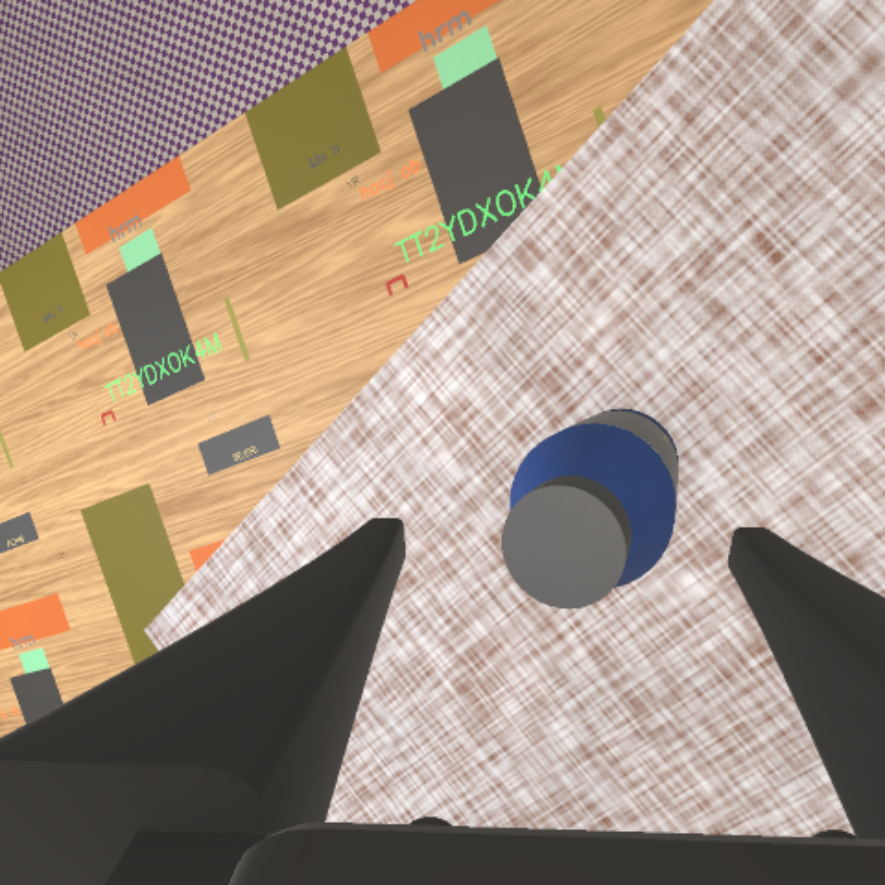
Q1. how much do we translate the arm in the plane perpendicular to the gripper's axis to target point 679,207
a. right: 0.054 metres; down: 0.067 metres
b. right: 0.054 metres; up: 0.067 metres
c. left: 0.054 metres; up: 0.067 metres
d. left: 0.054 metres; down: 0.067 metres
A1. b

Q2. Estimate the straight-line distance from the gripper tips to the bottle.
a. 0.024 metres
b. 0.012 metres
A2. b

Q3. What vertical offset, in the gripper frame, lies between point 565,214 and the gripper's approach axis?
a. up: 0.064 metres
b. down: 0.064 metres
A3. a

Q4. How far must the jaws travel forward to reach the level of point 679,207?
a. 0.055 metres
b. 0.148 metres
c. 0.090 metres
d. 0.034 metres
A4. b

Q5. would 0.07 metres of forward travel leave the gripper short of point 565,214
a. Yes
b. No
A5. a

